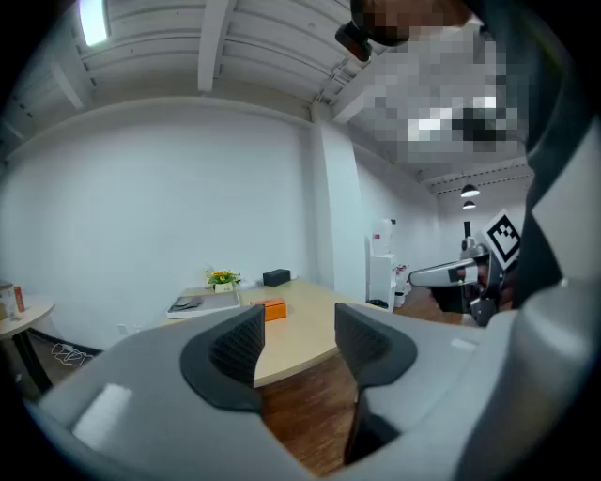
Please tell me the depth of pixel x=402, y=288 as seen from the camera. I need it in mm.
1966
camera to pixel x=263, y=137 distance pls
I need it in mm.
1236
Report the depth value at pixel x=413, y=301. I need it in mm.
1985
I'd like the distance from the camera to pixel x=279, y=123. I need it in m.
1.315
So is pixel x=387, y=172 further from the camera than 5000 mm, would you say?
No.
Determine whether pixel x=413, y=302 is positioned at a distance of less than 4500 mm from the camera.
Yes.
